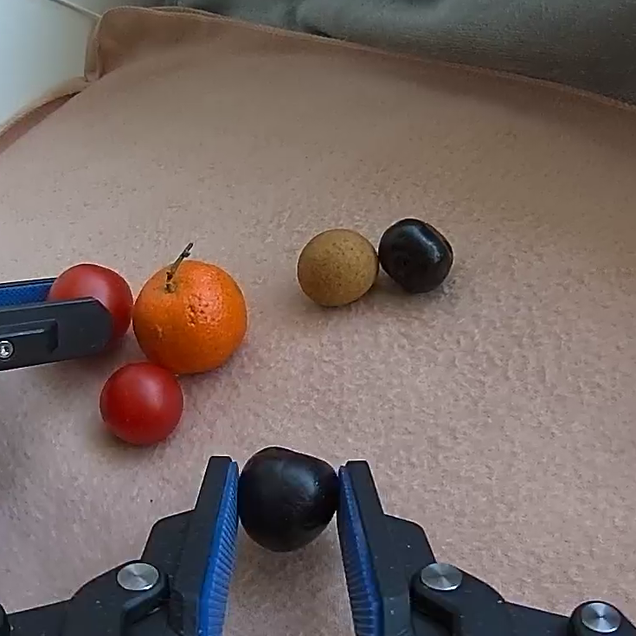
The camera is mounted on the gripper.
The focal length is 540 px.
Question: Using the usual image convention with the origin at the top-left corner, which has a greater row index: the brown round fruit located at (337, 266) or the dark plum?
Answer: the dark plum

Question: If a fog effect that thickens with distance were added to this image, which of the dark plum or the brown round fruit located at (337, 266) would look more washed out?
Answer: the brown round fruit

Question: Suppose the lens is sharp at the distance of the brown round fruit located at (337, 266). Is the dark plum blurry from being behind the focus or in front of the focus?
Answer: in front of the focus

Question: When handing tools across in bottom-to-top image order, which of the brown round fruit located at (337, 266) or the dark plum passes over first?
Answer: the dark plum

